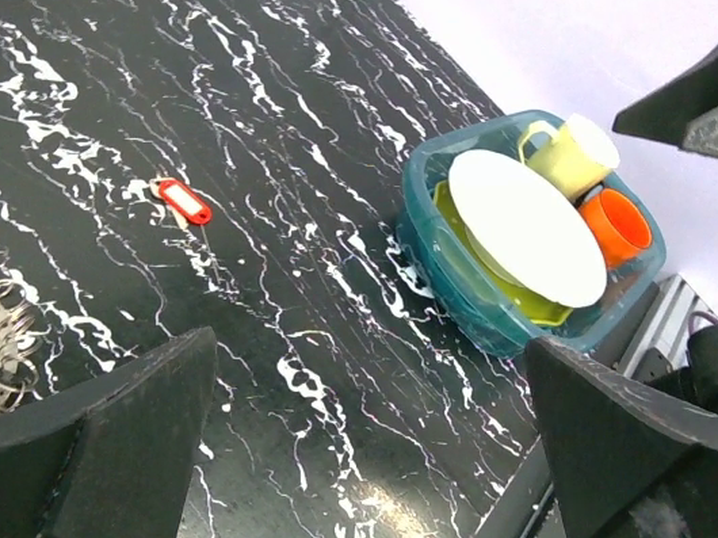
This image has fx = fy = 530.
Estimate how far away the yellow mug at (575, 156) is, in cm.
63.1
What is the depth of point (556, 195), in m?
0.617
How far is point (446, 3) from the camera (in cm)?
85.2
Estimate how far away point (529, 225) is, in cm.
55.2
